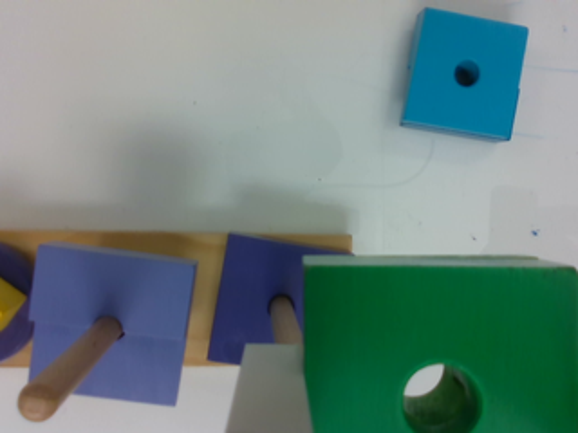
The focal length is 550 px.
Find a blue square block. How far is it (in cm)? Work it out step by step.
Pixel: (466, 60)
Opposite edges: (410, 66), (517, 83)
Size in the image = sqrt((517 - 410)^2 + (83 - 66)^2) = 108 px
Real size: about 6.8 cm
Depth = focal length * real size / size in the image = 550 * 6.8 / 108 = 34.6 cm
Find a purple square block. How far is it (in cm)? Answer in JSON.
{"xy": [262, 267], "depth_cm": 33.1}
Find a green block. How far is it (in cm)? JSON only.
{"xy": [492, 318], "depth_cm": 10.7}
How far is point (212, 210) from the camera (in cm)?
36.5
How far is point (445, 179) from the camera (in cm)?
37.5
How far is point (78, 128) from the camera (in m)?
0.357
